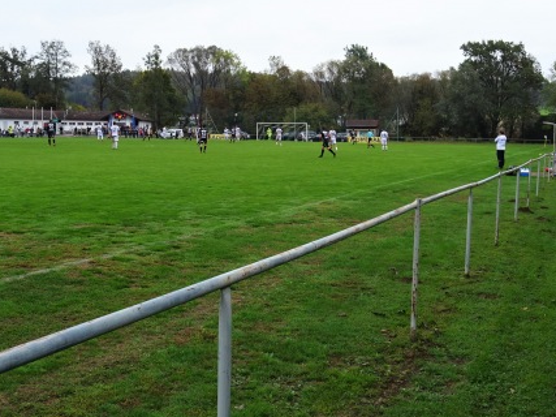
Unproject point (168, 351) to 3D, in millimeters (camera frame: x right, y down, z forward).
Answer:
(-956, 1245, 5702)

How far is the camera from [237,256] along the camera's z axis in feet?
32.0

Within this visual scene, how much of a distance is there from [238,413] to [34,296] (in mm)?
3672

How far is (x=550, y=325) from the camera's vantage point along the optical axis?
23.0 feet

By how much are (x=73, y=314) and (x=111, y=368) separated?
58.8 inches

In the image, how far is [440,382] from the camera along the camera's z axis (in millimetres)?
5409

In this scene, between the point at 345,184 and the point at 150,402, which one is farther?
the point at 345,184

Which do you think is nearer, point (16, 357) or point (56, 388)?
point (16, 357)

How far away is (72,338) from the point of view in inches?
84.8

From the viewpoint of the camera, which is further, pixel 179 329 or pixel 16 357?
pixel 179 329

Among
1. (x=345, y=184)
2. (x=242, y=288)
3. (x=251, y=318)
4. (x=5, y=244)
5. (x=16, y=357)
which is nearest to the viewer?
(x=16, y=357)

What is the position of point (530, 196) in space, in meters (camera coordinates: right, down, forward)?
(7.60, -0.37, 19.83)

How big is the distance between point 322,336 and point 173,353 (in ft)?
4.93

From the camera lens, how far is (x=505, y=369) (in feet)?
18.7

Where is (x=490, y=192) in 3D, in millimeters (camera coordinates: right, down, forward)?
(6766, -520, 20987)

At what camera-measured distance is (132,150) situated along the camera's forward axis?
46777mm

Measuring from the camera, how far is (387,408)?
485 centimetres

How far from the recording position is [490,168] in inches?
1248

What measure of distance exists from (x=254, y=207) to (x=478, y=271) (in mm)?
6740

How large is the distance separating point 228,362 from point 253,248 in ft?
24.3

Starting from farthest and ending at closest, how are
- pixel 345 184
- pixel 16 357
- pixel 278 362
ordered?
pixel 345 184 → pixel 278 362 → pixel 16 357

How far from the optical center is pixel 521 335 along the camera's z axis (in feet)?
21.8

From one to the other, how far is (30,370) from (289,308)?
298cm
